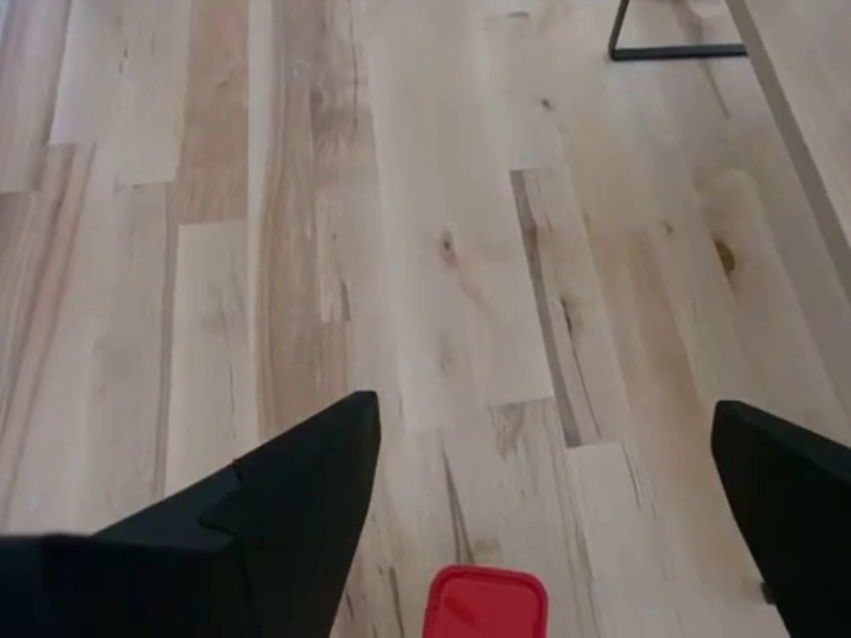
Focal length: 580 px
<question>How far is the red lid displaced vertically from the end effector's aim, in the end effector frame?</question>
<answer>down by 12.6 cm</answer>
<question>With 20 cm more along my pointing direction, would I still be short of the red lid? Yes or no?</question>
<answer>no</answer>
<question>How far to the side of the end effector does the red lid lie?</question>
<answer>left by 1.5 cm</answer>
